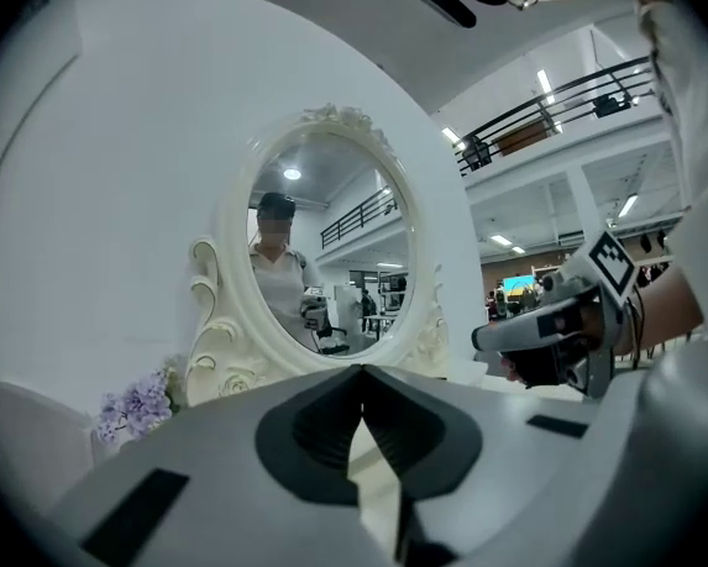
In three-dimensional space, how far apart are the surface at (289, 147) and the surface at (252, 379)? 465 mm
More than 600 mm between the camera and the surface at (210, 274)? no
Which sits in front relative to the camera, the surface at (481, 290) or the surface at (325, 153)? the surface at (325, 153)
Tell which is farther away: the surface at (289, 147) or the surface at (252, 379). the surface at (289, 147)
